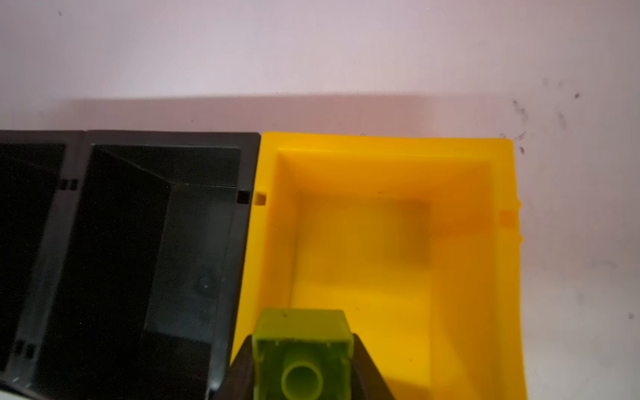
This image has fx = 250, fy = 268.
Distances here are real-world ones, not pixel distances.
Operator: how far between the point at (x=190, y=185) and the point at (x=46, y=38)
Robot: Approximately 11 inches
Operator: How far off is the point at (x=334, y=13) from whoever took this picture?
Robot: Approximately 9 inches
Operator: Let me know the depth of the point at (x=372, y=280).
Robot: Approximately 7 inches
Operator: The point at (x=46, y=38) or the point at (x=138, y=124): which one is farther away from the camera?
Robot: The point at (x=46, y=38)
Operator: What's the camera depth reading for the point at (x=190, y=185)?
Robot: Approximately 9 inches
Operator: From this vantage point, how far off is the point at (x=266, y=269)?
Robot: Approximately 5 inches
